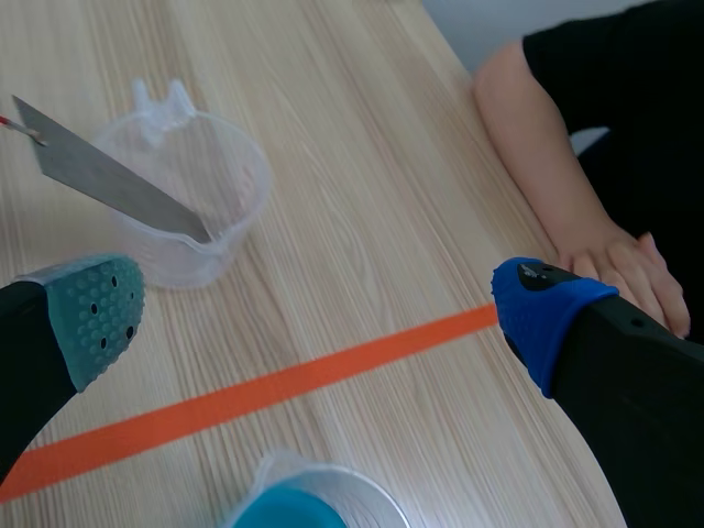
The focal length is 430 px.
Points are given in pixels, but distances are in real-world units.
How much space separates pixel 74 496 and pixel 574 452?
35.7 centimetres

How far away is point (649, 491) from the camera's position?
0.067m

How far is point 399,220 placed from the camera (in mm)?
410

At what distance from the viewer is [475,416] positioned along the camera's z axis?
1.100 feet

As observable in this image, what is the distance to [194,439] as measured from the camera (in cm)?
25.0

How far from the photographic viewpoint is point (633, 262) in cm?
37.9

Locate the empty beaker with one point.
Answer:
(195, 195)

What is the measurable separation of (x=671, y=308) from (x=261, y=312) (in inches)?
13.66

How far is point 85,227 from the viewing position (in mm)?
286

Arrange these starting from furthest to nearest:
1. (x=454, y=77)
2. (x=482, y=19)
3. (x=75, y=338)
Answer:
(x=482, y=19), (x=454, y=77), (x=75, y=338)

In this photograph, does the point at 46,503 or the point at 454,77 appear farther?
the point at 454,77

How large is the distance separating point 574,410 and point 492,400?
284 mm

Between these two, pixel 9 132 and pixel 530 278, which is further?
pixel 9 132

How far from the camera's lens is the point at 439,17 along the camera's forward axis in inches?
29.26

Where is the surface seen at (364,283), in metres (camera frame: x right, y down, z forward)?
(0.005, 0.018, 0.357)

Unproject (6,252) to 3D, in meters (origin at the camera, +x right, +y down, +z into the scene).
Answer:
(-0.215, -0.006, 0.258)

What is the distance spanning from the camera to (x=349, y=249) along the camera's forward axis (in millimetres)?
368

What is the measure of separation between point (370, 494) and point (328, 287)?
14.8 cm
